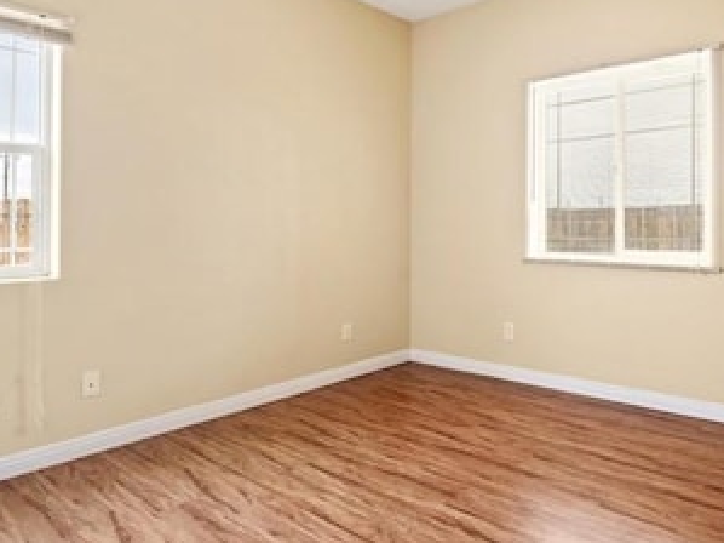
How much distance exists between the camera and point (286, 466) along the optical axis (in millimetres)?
2792

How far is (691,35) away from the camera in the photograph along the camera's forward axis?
2.64 metres

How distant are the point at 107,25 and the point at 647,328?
10.7 ft

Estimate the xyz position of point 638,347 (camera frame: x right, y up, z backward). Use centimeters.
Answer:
(166, -46, -303)

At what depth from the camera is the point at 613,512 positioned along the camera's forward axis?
79.4 inches

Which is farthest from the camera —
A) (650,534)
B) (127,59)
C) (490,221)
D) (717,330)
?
(490,221)

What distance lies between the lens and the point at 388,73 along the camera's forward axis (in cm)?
421

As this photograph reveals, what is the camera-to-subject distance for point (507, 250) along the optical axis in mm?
3763

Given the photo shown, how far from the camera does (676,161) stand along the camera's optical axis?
2830 mm

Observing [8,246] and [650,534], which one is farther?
[8,246]

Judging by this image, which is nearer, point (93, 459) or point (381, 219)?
point (93, 459)

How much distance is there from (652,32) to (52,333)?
3459 mm

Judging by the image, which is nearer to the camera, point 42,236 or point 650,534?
point 650,534

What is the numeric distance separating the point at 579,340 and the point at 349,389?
1.56 m

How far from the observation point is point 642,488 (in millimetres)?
2146

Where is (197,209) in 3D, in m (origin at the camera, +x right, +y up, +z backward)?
(-0.82, 0.37, -3.40)

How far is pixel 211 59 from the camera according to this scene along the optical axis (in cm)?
337

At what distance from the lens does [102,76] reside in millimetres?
3070

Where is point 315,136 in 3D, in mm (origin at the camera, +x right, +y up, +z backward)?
(-238, 917, -3846)

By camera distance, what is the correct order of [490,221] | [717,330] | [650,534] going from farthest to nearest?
[490,221]
[717,330]
[650,534]

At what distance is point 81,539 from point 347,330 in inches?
79.8

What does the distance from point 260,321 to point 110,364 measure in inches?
31.1

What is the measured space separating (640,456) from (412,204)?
260 centimetres
